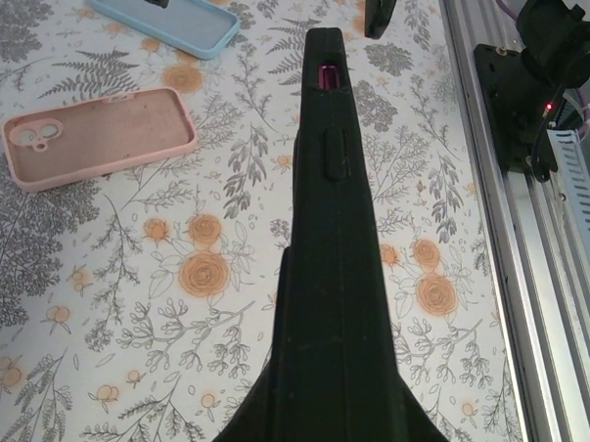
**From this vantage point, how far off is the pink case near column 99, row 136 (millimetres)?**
389 millimetres.

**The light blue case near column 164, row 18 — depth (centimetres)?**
47.5 centimetres.

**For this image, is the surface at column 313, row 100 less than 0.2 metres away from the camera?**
Yes.

